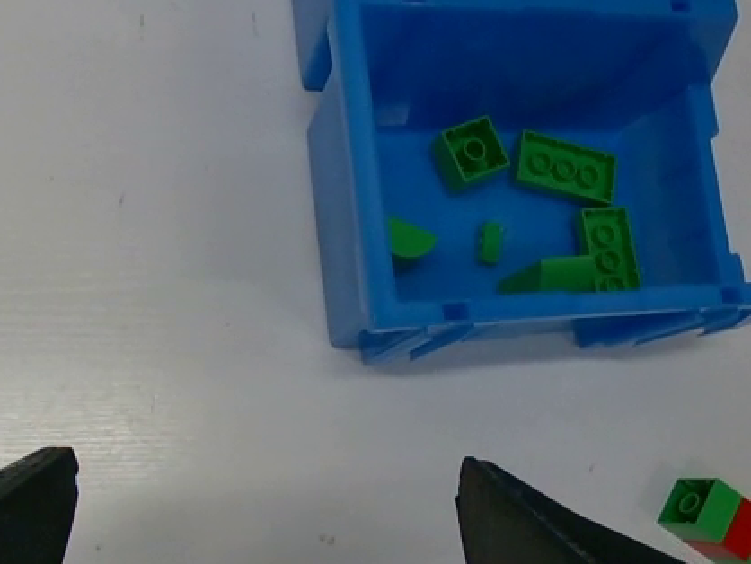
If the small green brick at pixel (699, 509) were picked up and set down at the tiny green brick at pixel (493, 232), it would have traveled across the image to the left.
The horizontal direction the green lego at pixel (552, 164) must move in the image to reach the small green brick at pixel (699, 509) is right.
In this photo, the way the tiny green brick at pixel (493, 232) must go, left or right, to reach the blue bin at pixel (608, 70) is right.
